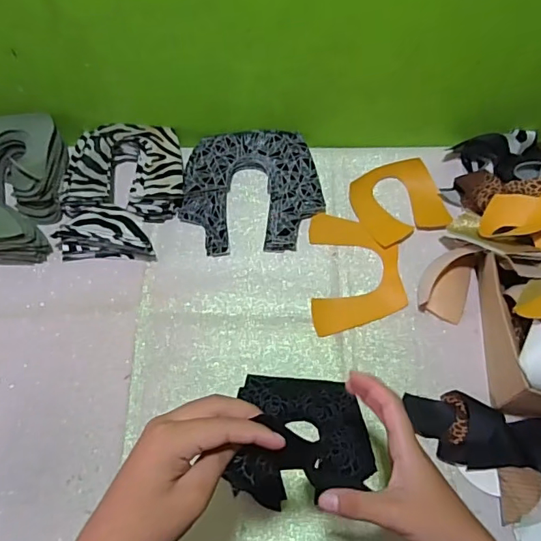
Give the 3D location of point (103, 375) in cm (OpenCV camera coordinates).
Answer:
(-20.5, 12.9, 61.3)

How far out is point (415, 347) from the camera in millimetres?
618

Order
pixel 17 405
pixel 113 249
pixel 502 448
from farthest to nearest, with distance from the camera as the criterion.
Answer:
1. pixel 113 249
2. pixel 17 405
3. pixel 502 448

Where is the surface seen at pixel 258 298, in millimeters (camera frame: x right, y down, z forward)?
(-16, 36, 655)

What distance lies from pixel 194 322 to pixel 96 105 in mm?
351

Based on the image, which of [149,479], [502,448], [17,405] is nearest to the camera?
[149,479]

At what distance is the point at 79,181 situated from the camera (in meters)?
0.698

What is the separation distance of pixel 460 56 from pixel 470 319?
0.330 meters

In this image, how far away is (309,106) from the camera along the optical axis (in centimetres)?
71.5

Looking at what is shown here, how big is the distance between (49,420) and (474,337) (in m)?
0.529

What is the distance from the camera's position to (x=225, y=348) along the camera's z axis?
0.624 meters

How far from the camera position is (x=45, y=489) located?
0.566 m

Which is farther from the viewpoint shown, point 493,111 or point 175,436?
point 493,111

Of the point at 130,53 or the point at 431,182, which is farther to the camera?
the point at 431,182

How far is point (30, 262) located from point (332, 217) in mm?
422

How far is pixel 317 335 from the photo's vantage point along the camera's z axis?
625 millimetres

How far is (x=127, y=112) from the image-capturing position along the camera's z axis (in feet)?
2.401

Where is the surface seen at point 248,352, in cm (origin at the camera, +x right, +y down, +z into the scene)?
(-2.7, 10.2, 62.1)

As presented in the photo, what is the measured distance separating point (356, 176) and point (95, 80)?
39.1cm

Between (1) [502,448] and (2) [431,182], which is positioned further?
(2) [431,182]

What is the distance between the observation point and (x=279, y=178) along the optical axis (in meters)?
0.703

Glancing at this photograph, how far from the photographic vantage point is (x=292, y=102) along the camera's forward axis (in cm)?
71.2

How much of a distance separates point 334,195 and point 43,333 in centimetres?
43.9
